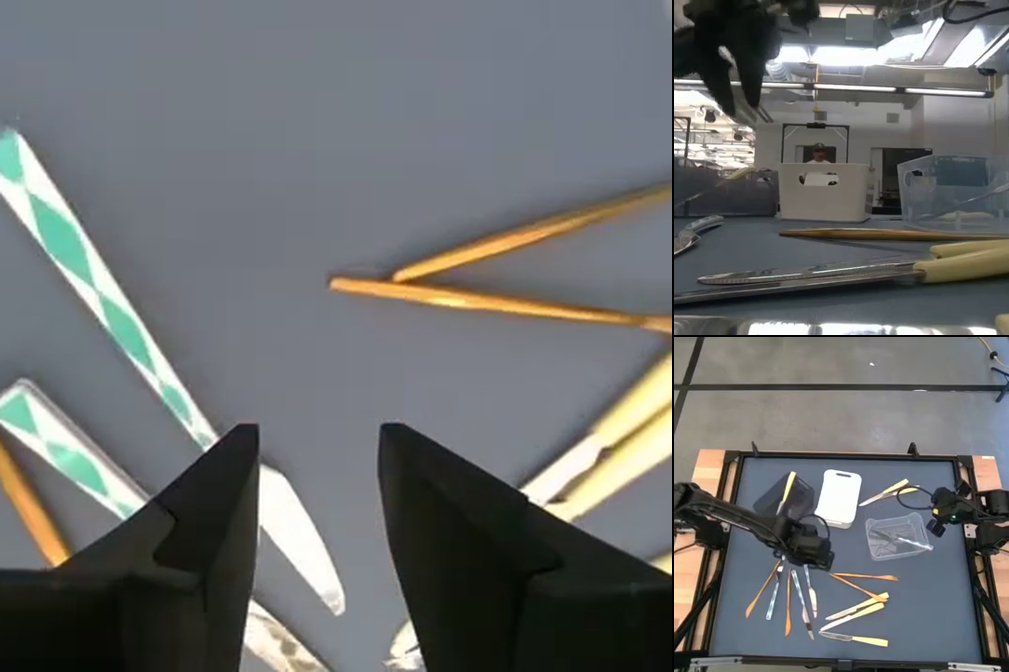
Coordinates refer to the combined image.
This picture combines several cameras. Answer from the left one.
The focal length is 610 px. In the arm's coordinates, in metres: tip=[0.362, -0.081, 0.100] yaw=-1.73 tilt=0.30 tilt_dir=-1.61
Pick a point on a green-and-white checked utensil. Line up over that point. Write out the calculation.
Green-and-white checked utensil: at (97, 290)
Spot straight below the gripper: (199, 305)
Offset right in the picture ≈ -0.034 m
Offset up in the picture ≈ 0.009 m
Picture right, in the arm's axes = (cos(yaw), sin(yaw)) = (cos(-1.73), sin(-1.73)) = (-0.159, -0.987)
Picture up, in the arm's axes = (-sin(yaw), cos(yaw)) = (0.987, -0.159)
Move = offset right × picture right + offset up × picture up = -0.034 × (-0.159, -0.987) + 0.009 × (0.987, -0.159) = (0.014, 0.032) m
Target = tip + move = (0.362, -0.081) + (0.014, 0.032) = (0.376, -0.049) m
Distance to move = √(0.014² + 0.032²) = 0.035 m
Already lined up (within 0.02 m)? 0.035 ≥ 0.02, so no
